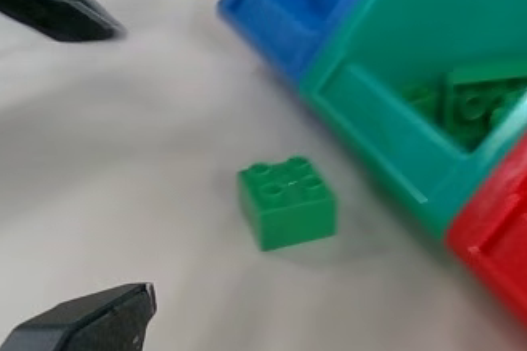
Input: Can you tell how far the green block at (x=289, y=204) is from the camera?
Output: 0.246 m
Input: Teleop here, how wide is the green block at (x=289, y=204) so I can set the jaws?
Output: 0.037 m
